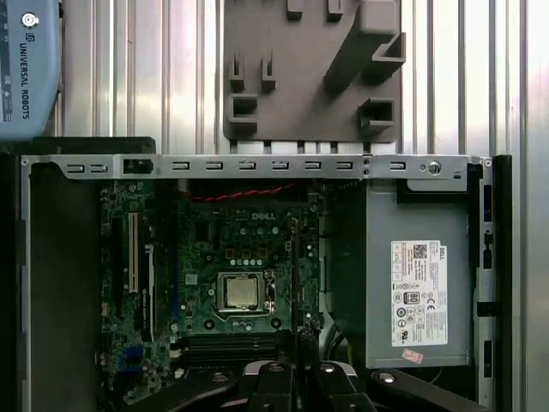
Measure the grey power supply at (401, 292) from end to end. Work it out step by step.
True span: about 12.2 cm
Endpoints: (398, 201), (404, 366)
Span in the image = sqrt((404 - 398)^2 + (366 - 201)^2) = 165 px
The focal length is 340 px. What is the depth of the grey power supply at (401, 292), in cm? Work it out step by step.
Distance from the camera = focal length * true span / span in the image = 340 * 12.2 / 165 = 25.1 cm
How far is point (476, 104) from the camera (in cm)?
41.2
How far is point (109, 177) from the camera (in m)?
0.22
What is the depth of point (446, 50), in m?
0.41
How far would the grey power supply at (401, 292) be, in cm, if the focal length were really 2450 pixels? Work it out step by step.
Distance from the camera = focal length * true span / span in the image = 2450 * 12.2 / 165 = 181.2 cm
